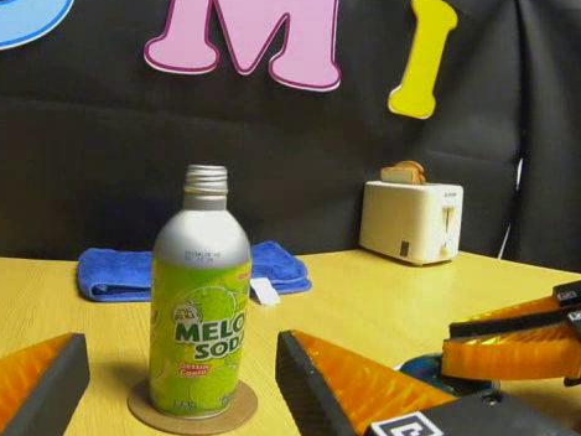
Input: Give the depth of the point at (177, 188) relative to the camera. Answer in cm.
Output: 59.2
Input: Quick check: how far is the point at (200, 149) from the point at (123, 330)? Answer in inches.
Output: 13.3
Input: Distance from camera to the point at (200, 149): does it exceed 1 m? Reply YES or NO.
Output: NO
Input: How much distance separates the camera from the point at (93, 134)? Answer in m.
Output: 0.483
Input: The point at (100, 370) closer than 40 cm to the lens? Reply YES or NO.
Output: YES
